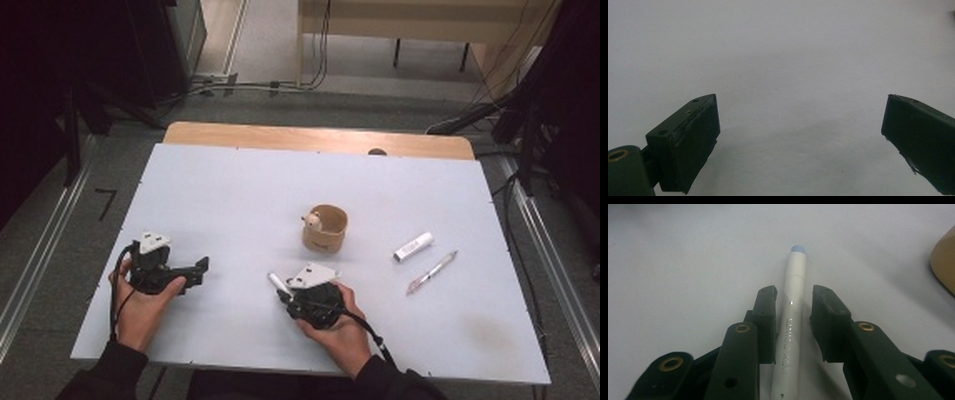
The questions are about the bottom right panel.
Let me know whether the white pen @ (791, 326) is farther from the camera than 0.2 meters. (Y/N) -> N
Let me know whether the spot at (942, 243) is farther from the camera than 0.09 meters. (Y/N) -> Y
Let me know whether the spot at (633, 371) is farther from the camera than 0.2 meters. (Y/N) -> N
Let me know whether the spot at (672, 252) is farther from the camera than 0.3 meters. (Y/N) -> N
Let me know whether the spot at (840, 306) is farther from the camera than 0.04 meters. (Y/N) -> Y
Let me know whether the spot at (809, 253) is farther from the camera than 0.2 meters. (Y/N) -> N
